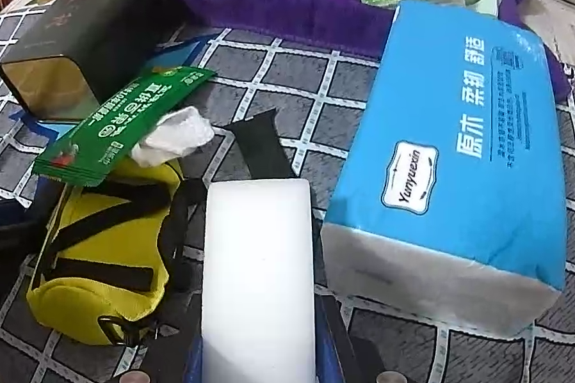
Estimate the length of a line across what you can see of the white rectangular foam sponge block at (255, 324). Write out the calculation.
Physical size ≈ 2.7 cm
Opposite edges: (201, 324), (314, 324)
Apparent size = 314 - 201 = 113 px
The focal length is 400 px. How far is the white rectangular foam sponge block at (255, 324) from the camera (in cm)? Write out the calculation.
Depth = focal length * physical size / apparent size = 400 * 2.7 / 113 = 9.6 cm
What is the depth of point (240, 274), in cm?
9.6
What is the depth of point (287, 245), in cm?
9.8
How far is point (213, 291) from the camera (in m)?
0.096
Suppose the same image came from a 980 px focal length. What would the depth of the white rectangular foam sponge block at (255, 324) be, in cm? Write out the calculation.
Depth = focal length * physical size / apparent size = 980 * 2.7 / 113 = 23.4 cm
